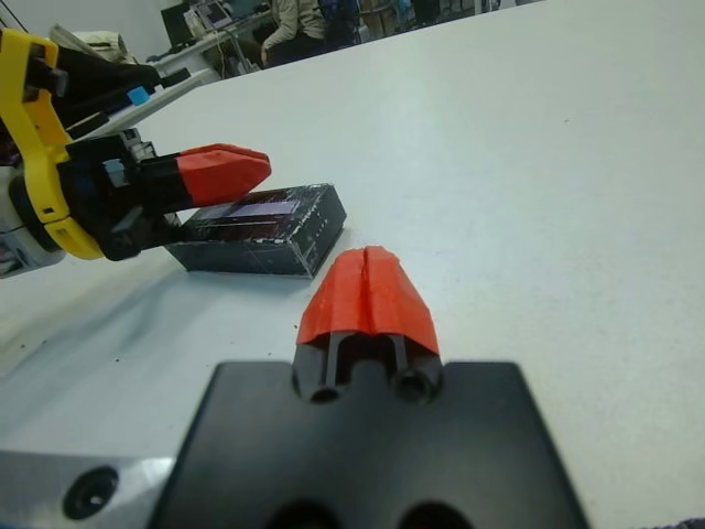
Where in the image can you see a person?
(293, 22)

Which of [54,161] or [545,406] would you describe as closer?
[545,406]

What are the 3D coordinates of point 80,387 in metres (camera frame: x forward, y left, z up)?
(0.178, 0.155, -0.056)

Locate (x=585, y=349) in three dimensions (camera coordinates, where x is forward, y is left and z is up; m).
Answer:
(0.115, -0.078, -0.022)

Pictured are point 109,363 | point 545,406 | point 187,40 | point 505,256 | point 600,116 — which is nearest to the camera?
point 545,406

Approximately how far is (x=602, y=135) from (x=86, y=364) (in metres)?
0.338

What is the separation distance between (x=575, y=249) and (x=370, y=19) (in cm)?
291.2

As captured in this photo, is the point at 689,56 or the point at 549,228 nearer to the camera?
the point at 549,228

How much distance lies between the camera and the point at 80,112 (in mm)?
884

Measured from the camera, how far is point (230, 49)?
2310 millimetres

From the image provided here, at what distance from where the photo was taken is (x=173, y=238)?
0.701 ft

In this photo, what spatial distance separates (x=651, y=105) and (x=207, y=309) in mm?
308

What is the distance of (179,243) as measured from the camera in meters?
0.211

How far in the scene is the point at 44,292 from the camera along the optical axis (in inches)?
10.66

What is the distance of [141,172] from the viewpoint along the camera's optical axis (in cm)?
18.9

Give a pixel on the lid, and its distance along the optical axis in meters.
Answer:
(264, 225), 0.189 meters

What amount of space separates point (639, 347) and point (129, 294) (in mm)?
285

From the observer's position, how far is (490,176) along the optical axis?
0.669 ft

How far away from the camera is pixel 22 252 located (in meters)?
0.187
